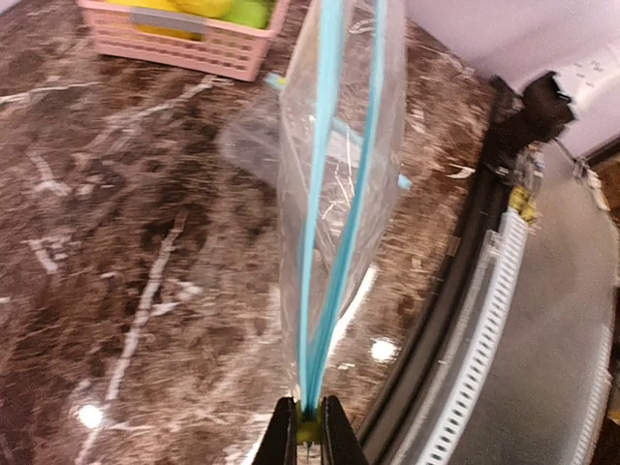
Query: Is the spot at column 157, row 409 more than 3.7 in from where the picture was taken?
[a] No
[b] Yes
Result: b
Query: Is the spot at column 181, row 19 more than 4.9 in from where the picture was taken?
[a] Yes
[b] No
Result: a
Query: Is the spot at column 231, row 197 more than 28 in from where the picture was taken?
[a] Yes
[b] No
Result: b
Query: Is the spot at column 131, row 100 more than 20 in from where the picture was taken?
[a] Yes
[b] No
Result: b
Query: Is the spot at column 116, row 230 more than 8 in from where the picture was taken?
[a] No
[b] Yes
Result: b
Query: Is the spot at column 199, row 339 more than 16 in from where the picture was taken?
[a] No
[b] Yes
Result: a
